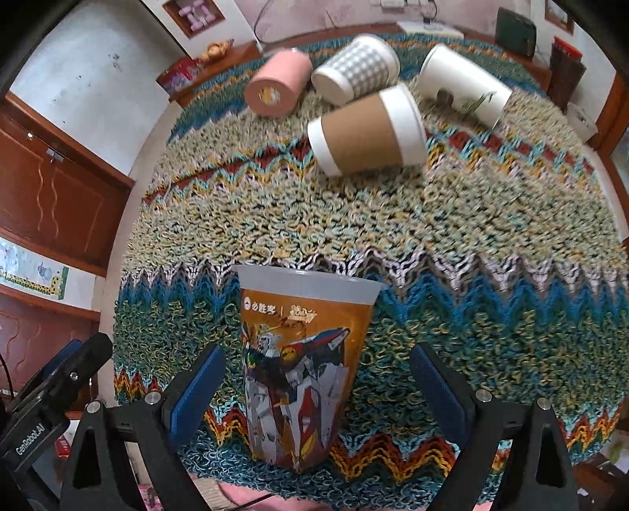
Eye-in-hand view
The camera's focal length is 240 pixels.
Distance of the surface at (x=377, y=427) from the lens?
around 0.146 m

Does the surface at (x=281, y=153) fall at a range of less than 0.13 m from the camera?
no

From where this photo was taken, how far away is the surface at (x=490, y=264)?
around 0.150 m

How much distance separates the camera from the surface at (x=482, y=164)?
around 0.168 m

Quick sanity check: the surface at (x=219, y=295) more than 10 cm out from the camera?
yes

